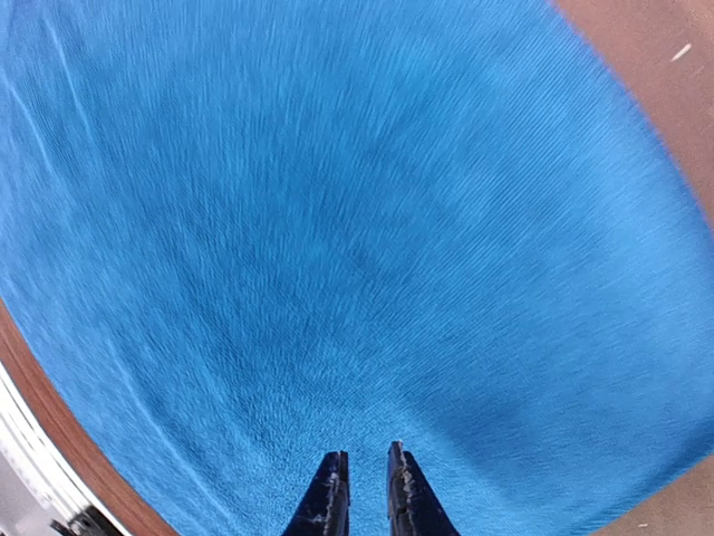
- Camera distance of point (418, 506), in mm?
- About 64 mm
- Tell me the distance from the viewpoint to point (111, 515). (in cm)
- About 18.1 cm
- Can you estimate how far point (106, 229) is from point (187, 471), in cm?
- About 11.6 cm
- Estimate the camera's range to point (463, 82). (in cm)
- About 9.8 cm
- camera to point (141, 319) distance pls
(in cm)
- About 13.4 cm
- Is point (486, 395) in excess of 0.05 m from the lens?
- Yes
